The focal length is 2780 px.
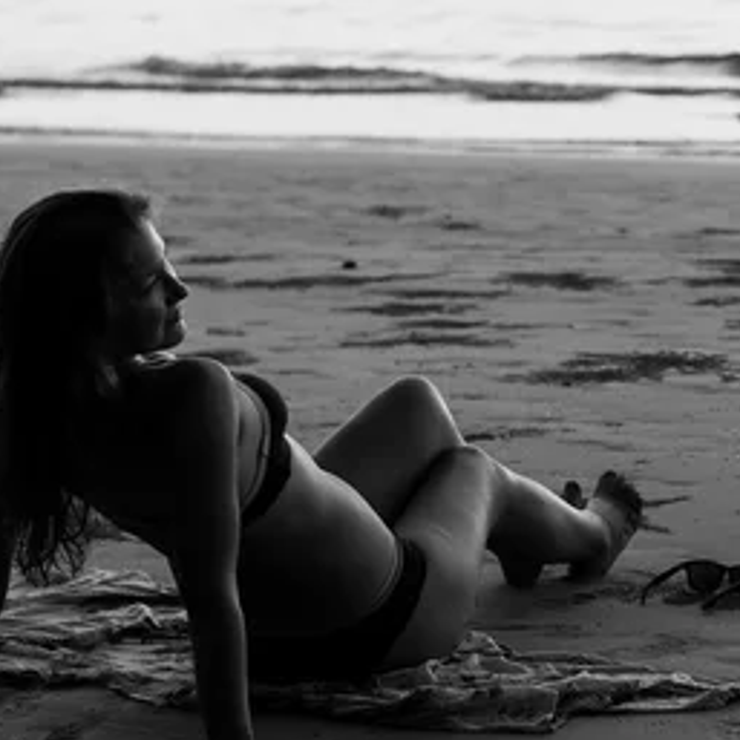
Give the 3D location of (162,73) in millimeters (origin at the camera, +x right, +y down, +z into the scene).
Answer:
(-2708, -3880, 36750)

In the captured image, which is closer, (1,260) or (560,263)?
(1,260)

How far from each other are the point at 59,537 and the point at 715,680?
58.3 inches

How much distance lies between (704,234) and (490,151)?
7.96m

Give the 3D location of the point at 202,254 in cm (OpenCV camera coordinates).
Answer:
(-86, -59, 1439)

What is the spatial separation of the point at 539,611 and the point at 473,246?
26.0 feet

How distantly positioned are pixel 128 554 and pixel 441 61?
32.0 meters

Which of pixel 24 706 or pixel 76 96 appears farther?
pixel 76 96

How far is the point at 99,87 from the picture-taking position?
3451cm

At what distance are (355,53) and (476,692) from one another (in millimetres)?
35509

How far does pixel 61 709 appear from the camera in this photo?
5.88 m

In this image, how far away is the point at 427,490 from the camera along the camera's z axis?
623 centimetres

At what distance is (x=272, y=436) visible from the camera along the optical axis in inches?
216

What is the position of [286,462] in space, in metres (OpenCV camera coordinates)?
(-0.16, 0.18, 5.51)

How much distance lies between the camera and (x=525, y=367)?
33.5 feet

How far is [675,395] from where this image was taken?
9.52 meters

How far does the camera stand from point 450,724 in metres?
5.62

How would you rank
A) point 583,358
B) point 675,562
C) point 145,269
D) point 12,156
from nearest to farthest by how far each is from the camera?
point 145,269 → point 675,562 → point 583,358 → point 12,156

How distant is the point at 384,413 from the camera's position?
6.33 metres

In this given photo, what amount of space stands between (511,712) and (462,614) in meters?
0.40

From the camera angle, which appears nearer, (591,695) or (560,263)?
(591,695)

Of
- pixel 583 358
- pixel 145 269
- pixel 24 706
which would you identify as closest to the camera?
pixel 145 269

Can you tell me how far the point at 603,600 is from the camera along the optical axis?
6773 millimetres
